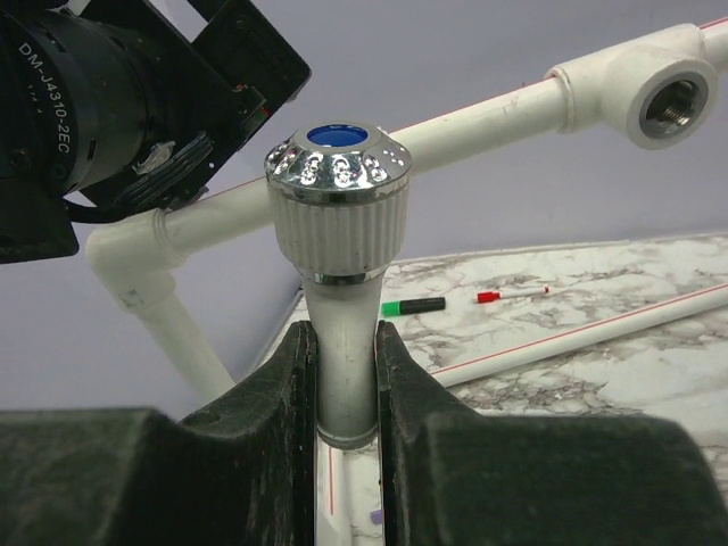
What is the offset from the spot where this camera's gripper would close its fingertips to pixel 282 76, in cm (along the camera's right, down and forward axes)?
(-3.7, -12.0, 7.4)

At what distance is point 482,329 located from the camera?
25.64 inches

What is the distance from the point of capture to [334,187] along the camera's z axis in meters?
0.101

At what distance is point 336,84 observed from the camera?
70.2cm

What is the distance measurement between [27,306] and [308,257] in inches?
20.26

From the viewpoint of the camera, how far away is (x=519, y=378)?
562 millimetres

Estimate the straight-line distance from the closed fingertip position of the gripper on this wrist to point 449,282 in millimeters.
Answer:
635

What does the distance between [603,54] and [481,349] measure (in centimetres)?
46.1

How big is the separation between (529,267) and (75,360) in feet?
2.155

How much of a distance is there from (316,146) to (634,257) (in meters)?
0.703

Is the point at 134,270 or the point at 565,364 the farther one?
the point at 565,364

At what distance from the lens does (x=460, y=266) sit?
0.795 m

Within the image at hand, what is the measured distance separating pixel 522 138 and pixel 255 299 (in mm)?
680

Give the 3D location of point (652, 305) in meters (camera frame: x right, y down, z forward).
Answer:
(0.377, 0.039, 0.584)

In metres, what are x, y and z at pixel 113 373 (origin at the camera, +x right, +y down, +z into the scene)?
(-0.326, 0.125, 0.565)

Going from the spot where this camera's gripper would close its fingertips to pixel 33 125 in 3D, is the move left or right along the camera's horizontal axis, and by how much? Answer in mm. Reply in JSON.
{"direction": "left", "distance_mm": 78}

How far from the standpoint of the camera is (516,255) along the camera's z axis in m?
0.768

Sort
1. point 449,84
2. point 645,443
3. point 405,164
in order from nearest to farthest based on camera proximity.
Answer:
point 645,443 → point 405,164 → point 449,84

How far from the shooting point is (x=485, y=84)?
63.9 centimetres

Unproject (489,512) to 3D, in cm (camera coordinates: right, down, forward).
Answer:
(1.0, 1.9, 3.5)

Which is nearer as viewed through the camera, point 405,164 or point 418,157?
point 405,164

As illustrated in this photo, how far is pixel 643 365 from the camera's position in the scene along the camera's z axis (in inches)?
20.43

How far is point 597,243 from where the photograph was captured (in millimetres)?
725

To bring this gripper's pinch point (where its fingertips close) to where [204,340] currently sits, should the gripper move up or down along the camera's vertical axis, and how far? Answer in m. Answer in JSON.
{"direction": "down", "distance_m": 0.025}

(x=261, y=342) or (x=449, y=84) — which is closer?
(x=449, y=84)

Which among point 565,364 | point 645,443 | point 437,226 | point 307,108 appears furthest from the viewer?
point 437,226

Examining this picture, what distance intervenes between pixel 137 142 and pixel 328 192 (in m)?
0.093
